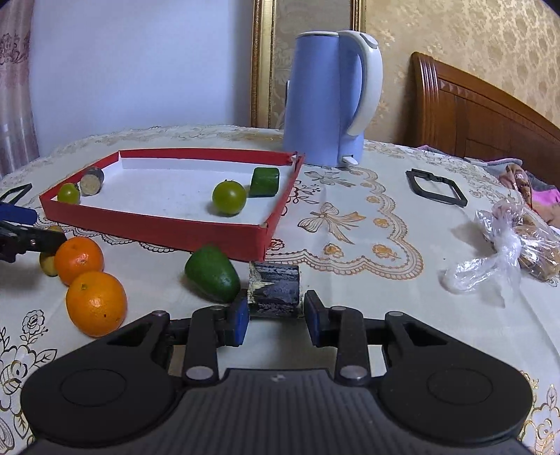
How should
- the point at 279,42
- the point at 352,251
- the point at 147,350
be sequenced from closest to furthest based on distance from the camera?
the point at 147,350 < the point at 352,251 < the point at 279,42

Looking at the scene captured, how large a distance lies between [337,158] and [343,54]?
17.3cm

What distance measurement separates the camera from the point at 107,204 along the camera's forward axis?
284 millimetres

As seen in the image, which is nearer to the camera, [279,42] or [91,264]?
[91,264]

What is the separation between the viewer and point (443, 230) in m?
0.261

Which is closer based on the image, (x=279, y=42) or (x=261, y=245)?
(x=261, y=245)

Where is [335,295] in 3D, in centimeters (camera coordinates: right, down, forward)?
(4.2, 4.4, 18.0)

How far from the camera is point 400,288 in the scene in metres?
0.185

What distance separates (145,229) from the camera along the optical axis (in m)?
0.210

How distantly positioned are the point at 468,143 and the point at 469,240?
953 mm

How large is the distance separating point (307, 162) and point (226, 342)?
377mm

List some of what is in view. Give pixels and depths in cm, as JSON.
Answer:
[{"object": "blue kettle", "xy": [325, 102], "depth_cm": 36.8}, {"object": "table", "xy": [350, 224], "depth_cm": 26.4}, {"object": "red tray", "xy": [157, 233], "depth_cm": 21.0}]

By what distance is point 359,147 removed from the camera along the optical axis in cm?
41.8

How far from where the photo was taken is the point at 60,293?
0.158 m

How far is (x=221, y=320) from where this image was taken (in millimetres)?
97

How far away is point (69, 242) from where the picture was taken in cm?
16.5

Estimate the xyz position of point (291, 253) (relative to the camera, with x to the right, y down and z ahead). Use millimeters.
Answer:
(12, 16, 221)

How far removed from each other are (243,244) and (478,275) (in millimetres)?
205
